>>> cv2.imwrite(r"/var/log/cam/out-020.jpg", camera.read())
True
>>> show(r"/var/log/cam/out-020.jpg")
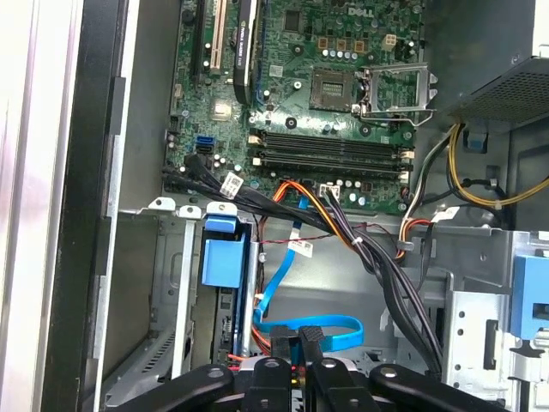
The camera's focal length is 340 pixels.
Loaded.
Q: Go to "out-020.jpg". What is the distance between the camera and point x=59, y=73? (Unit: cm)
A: 35.3 cm.
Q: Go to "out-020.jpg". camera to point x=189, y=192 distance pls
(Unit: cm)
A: 32.9 cm.
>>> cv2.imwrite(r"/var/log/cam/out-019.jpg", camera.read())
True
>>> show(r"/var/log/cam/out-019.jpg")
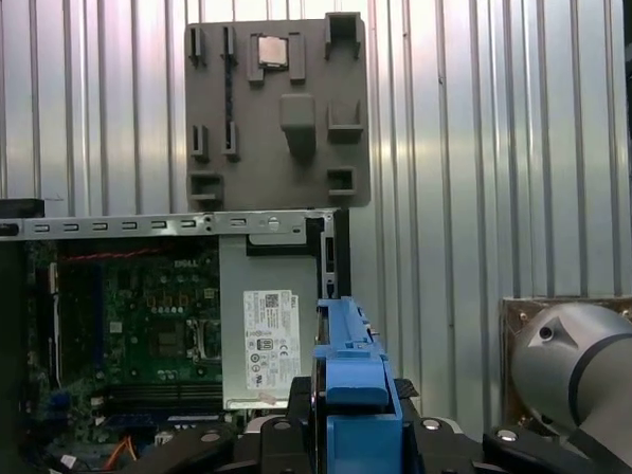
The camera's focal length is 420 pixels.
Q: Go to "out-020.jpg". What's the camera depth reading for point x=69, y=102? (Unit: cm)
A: 35.2 cm.
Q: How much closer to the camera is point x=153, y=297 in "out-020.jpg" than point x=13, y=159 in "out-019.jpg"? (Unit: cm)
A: 15.0 cm.
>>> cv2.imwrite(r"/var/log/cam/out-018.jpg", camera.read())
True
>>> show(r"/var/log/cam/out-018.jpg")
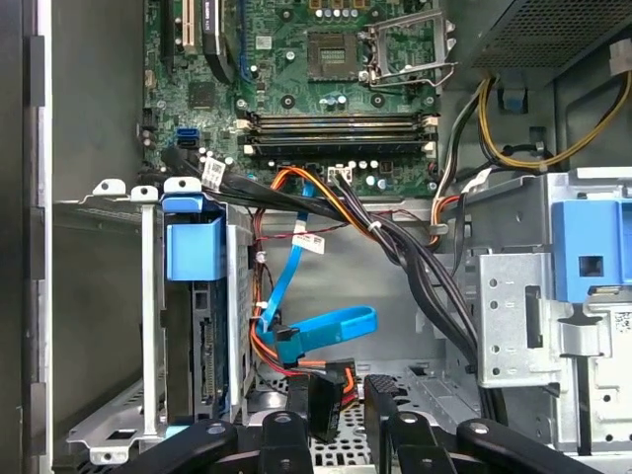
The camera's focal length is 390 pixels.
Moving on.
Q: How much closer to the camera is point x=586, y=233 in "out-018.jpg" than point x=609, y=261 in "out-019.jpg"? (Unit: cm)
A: 31.2 cm.
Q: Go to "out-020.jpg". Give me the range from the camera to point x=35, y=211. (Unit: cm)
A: 34.8 cm.
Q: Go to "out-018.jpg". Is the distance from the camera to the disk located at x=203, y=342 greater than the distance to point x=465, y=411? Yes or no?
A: No.
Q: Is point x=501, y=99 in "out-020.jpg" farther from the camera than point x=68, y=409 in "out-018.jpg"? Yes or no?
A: Yes.
